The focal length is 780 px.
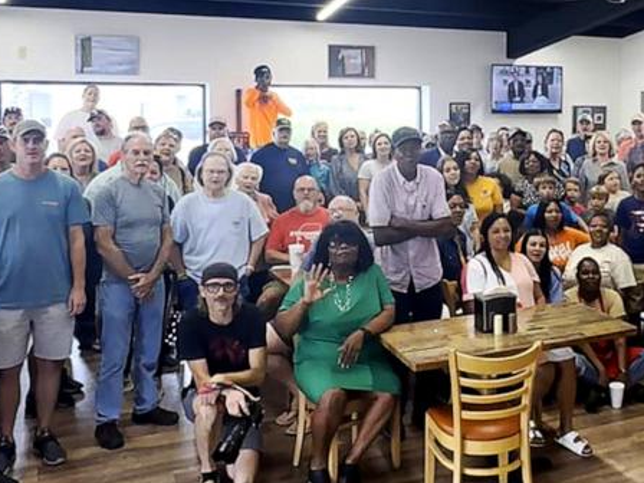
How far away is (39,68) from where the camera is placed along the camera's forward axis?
874 centimetres

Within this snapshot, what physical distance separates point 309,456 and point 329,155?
386 cm

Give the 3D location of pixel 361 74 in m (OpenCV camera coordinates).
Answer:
(0.51, -2.13, 9.85)

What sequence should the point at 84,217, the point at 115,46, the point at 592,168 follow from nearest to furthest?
the point at 84,217
the point at 592,168
the point at 115,46

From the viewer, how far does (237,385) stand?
3566 millimetres

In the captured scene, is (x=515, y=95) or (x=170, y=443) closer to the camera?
(x=170, y=443)

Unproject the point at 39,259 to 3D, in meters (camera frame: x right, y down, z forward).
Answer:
(-1.25, 0.07, 3.65)

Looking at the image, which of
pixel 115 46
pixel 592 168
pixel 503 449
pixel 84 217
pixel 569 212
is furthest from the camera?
pixel 115 46

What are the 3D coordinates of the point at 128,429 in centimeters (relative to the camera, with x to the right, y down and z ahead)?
(-101, 99, 433)

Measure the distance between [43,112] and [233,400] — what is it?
21.0 feet

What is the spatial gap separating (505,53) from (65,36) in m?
5.53

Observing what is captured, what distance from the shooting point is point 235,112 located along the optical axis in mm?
9456

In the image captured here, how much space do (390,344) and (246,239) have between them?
1.09m

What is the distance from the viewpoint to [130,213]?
159 inches

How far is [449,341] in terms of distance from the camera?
11.6 feet

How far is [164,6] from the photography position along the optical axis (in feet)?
28.9

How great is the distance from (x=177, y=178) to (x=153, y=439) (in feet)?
6.64

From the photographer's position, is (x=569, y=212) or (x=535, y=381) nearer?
(x=535, y=381)

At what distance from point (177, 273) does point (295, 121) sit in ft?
18.7

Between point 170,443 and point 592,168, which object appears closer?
point 170,443

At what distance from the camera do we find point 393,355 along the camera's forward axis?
3698 millimetres

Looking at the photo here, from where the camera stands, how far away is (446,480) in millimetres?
3655

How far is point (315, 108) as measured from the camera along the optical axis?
388 inches
